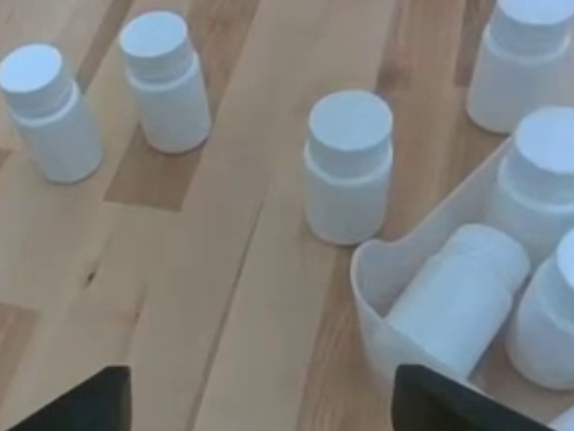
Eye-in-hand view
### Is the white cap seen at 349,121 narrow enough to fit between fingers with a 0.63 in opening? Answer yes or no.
no

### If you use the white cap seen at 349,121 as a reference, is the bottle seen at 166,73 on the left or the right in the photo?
left

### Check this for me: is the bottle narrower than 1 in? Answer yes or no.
no

